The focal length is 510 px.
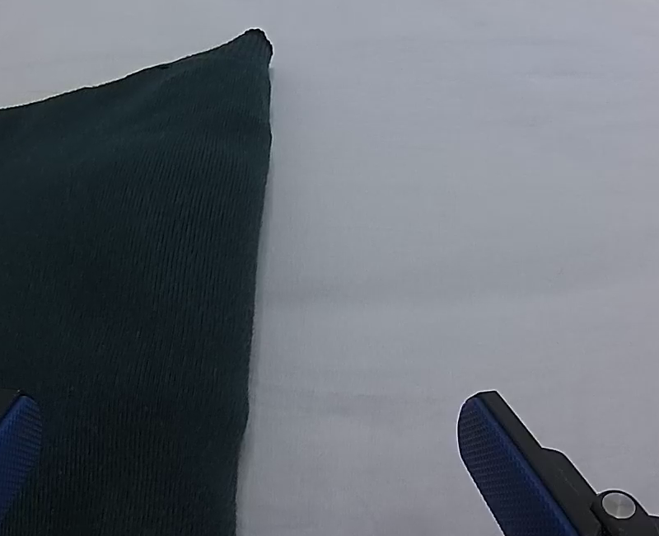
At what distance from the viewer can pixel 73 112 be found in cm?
29.7

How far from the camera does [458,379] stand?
223 mm

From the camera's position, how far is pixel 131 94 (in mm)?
302

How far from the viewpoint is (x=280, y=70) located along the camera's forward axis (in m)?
0.341

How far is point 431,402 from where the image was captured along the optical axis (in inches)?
8.60

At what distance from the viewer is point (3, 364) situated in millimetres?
199

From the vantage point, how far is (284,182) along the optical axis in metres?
0.283

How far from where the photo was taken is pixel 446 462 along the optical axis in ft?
0.673
